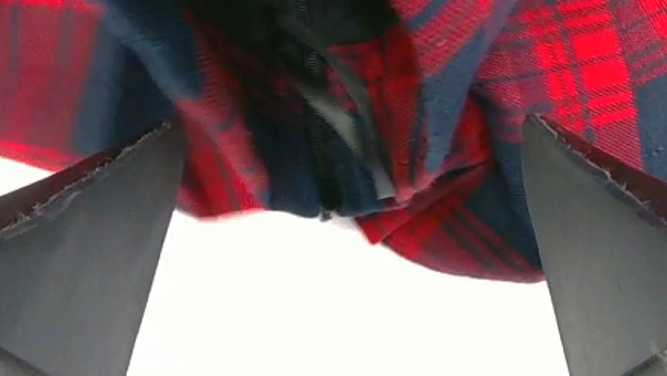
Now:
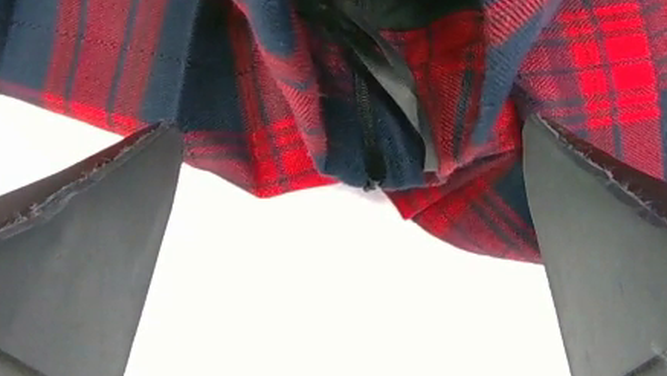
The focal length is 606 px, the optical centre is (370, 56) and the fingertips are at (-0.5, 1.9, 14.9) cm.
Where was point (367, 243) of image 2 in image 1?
[337, 269]
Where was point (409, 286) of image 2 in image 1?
[384, 311]
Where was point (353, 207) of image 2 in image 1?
[320, 231]
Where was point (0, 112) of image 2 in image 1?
out of view
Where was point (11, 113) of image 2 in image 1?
out of view
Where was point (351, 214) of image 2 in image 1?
[320, 239]
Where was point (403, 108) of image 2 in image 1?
[344, 136]
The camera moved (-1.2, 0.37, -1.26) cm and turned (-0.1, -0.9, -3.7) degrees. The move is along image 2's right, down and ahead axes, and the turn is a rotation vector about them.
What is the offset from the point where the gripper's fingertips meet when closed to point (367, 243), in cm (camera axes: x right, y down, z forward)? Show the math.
Match in image 1: (337, 269)
Lens distortion: small
With the camera's turn undone = (337, 269) rotated by (0.1, 0.9, 3.7) degrees = (333, 265)
Parallax in x = 333 - 367 = -34 px
Pixels from centre = 333 - 370 = -37 px
Depth = (focal length * move right - pixels from centre * move ahead) / parallax = (606 * (-1.2) - (-37) * (-1.26)) / (-34) = (-727.2 - 46.62) / (-34) = -773.82 / (-34) = 22.8 cm
Right of the camera = (x - centre x) * depth / focal length = (367 - 370) * 22.8 / 606 = -0.1 cm
Down from the camera = (y - centre y) * depth / focal length = (243 - 56) * 22.8 / 606 = 7.0 cm
From the fingertips = (right, down, depth) - fingertips = (-0.1, 7.0, 22.8) - (-0.5, 1.9, 14.9) = (0.4, 5.1, 7.9) cm
Between the fingers? no
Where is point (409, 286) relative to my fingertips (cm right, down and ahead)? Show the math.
Match in image 1: (384, 311)
Lens distortion: small
With the camera's turn undone = (384, 311) rotated by (0.1, 0.9, 3.7) degrees = (377, 311)
Parallax in x = 377 - 409 = -32 px
Pixels from centre = 377 - 370 = 7 px
Depth = (focal length * move right - pixels from centre * move ahead) / parallax = (606 * (-1.2) - 7 * (-1.26)) / (-32) = (-727.2 - (-8.82)) / (-32) = -718.38 / (-32) = 22.4 cm
Right of the camera = (x - centre x) * depth / focal length = (409 - 370) * 22.4 / 606 = 1.4 cm
Down from the camera = (y - centre y) * depth / focal length = (286 - 56) * 22.4 / 606 = 8.5 cm
From the fingertips = (right, down, depth) - fingertips = (1.4, 8.5, 22.4) - (-0.5, 1.9, 14.9) = (1.9, 6.6, 7.5) cm
Between the fingers? no
